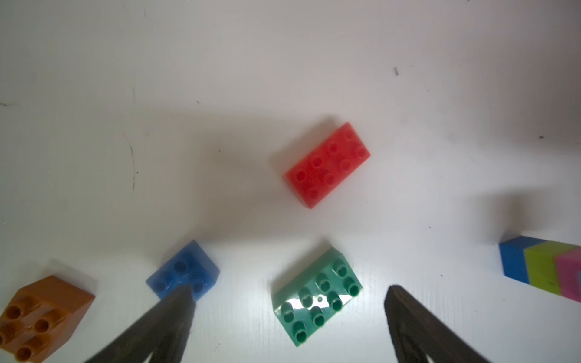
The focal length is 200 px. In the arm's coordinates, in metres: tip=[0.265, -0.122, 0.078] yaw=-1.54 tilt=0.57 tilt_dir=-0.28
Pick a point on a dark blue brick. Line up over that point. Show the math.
Dark blue brick: at (190, 269)
Going straight down, the gripper lands at: (272, 254)
Gap right in the picture ~ -0.056 m
Gap up in the picture ~ 0.000 m
Picture right, in the arm's axes = (cos(yaw), sin(yaw)) = (cos(-1.54), sin(-1.54)) = (0.031, -1.000)
Picture up, in the arm's axes = (-sin(yaw), cos(yaw)) = (1.000, 0.031)
Move = gap right * picture right + gap up * picture up = -0.056 * (0.031, -1.000) + 0.000 * (1.000, 0.031) = (-0.002, 0.056) m
Target = tip + move = (0.265, -0.122) + (-0.002, 0.056) = (0.263, -0.066) m
Distance to move = sqrt((-0.002)**2 + 0.056**2) = 0.056 m
Lined up to begin with (within 0.02 m)? 0.056 >= 0.02, so no
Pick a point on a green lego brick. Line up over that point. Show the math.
Green lego brick: at (325, 286)
Going straight down, the gripper lands at: (272, 254)
Gap right in the picture ~ 0.036 m
Gap up in the picture ~ -0.018 m
Picture right, in the arm's axes = (cos(yaw), sin(yaw)) = (cos(-1.54), sin(-1.54)) = (0.031, -1.000)
Picture up, in the arm's axes = (-sin(yaw), cos(yaw)) = (1.000, 0.031)
Move = gap right * picture right + gap up * picture up = 0.036 * (0.031, -1.000) + (-0.018) * (1.000, 0.031) = (-0.017, -0.037) m
Target = tip + move = (0.265, -0.122) + (-0.017, -0.037) = (0.248, -0.159) m
Distance to move = sqrt((-0.017)**2 + (-0.037)**2) = 0.041 m
Lined up to begin with (within 0.02 m)? 0.041 >= 0.02, so no
